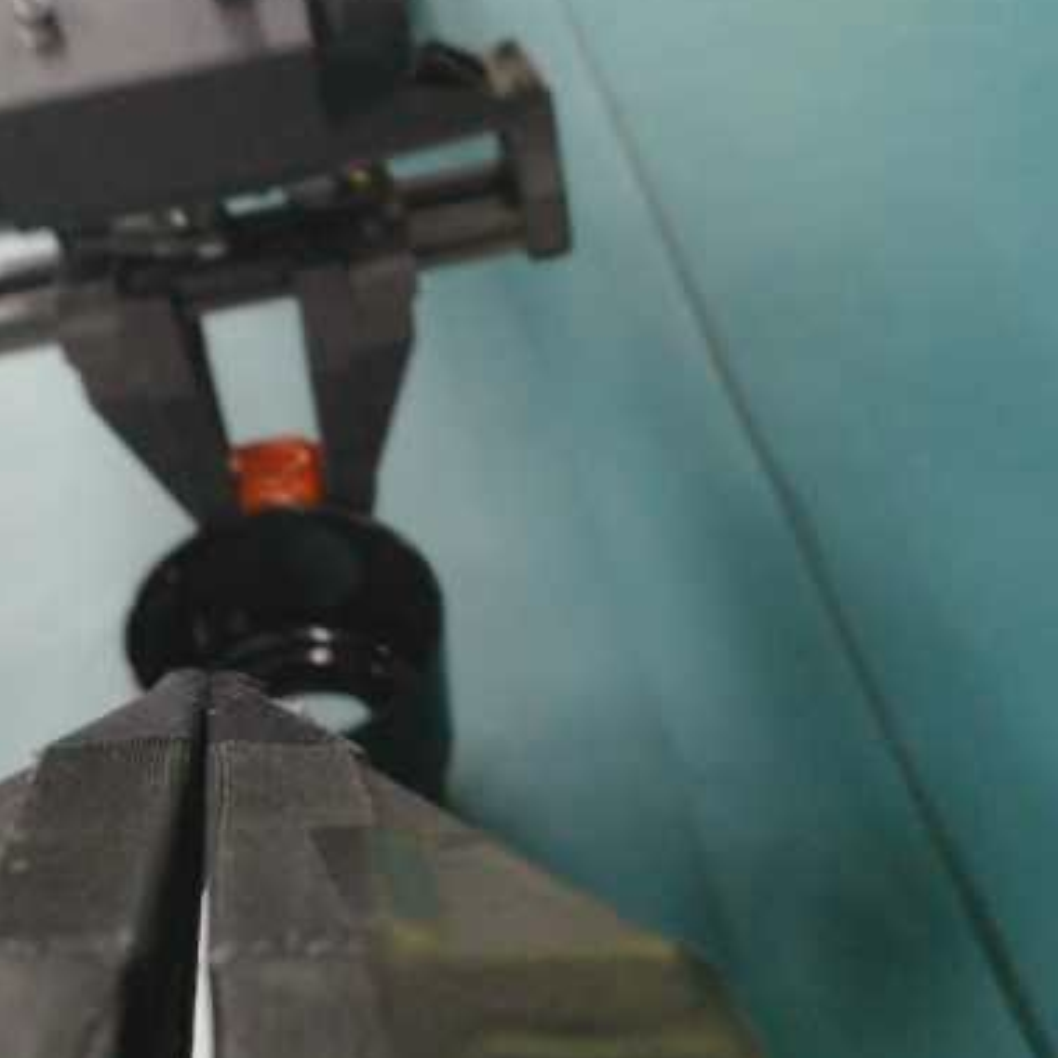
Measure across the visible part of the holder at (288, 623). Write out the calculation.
Actual size ≈ 7.2 cm
Opposite edges: (156, 566), (448, 678)
Apparent size = sqrt((448 - 156)^2 + (678 - 566)^2) = 313 px
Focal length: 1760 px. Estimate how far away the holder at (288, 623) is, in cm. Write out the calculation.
Distance = focal length * actual size / apparent size = 1760 * 7.2 / 313 = 40.5 cm
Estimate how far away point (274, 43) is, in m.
0.28
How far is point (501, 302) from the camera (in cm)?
57.9
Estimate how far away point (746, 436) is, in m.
0.52
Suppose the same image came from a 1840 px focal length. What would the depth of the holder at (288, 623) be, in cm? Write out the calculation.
Distance = focal length * actual size / apparent size = 1840 * 7.2 / 313 = 42.3 cm
